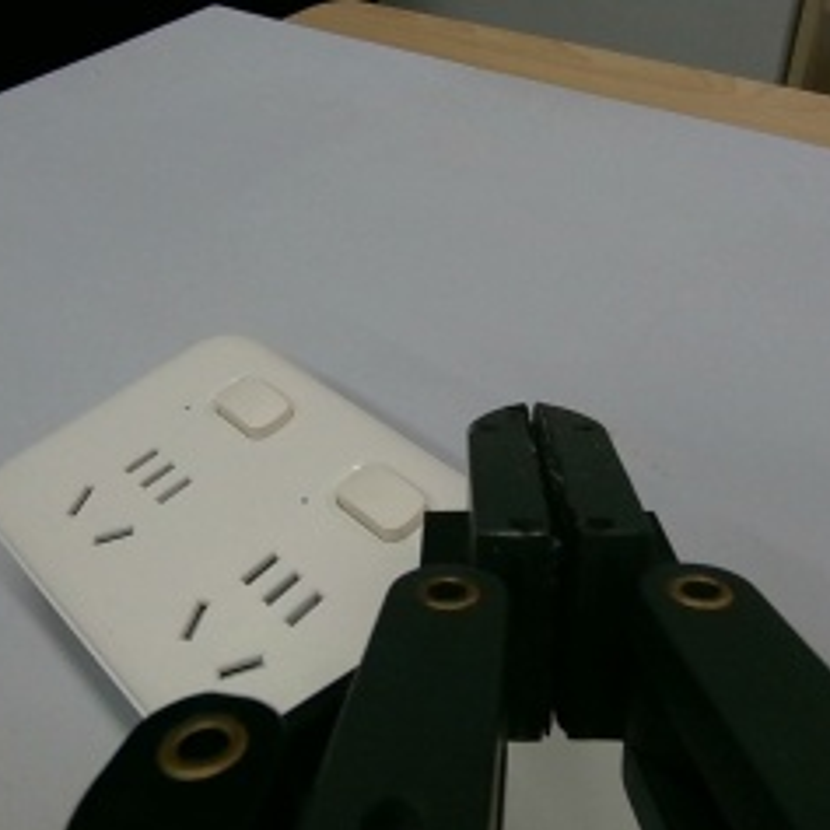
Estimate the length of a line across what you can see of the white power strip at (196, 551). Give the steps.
Physical size ~ 6.8 cm
Edges: (84, 643), (363, 414)
Size in pixels = sqrt((363 - 84)**2 + (643 - 414)**2) = 361 px
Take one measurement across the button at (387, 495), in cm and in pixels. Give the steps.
Physical size ~ 1.1 cm
Edges: (365, 522), (401, 479)
Size in pixels = sqrt((401 - 365)**2 + (522 - 479)**2) = 56 px
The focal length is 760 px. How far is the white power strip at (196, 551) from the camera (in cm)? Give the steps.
Depth = focal length * physical size / size in pixels = 760 * 6.8 / 361 = 14.3 cm
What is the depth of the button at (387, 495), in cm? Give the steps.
Depth = focal length * physical size / size in pixels = 760 * 1.1 / 56 = 14.9 cm
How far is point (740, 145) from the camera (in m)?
0.297
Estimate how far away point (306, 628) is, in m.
0.129
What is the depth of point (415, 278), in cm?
24.9
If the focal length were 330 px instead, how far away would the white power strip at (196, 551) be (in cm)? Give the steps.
Depth = focal length * physical size / size in pixels = 330 * 6.8 / 361 = 6.2 cm
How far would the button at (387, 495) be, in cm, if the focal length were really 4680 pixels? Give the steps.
Depth = focal length * physical size / size in pixels = 4680 * 1.1 / 56 = 91.9 cm
